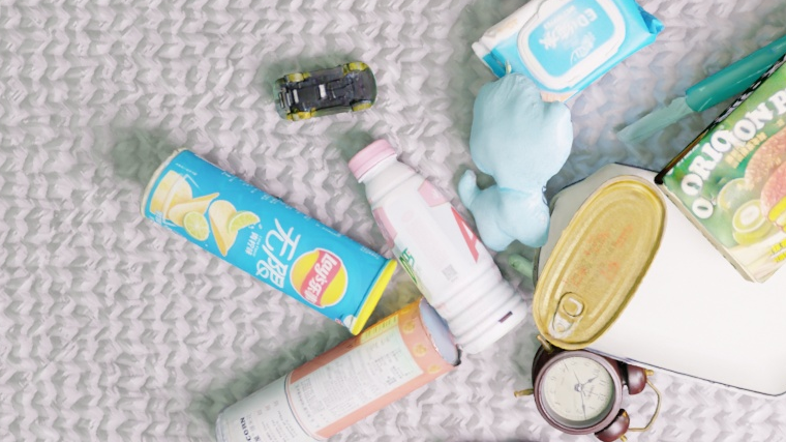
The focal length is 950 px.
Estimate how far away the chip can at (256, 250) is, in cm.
81.2
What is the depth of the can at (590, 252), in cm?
76.5
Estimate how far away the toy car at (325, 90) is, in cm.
82.6
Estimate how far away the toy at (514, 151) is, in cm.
77.7
